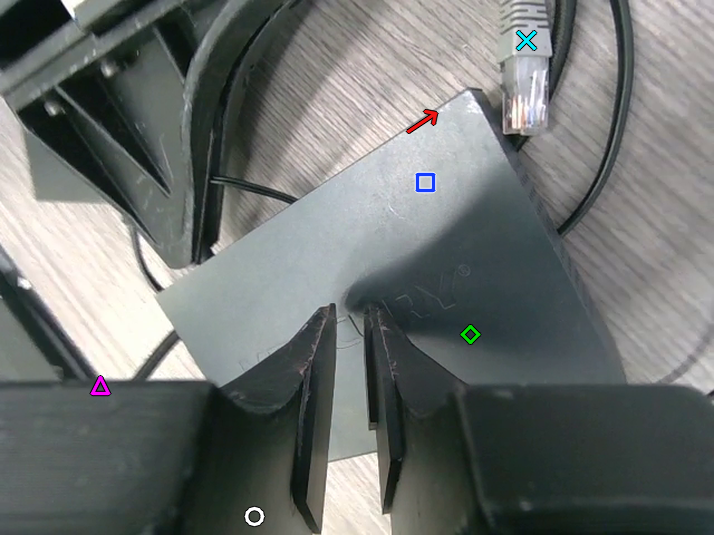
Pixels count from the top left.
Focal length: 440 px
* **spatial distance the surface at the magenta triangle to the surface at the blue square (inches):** 4
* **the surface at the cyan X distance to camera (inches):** 5
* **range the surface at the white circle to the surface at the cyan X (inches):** 6
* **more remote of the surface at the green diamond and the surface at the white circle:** surface at the green diamond
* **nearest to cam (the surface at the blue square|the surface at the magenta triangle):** surface at the magenta triangle
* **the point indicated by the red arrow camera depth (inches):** 5
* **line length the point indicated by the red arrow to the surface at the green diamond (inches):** 3
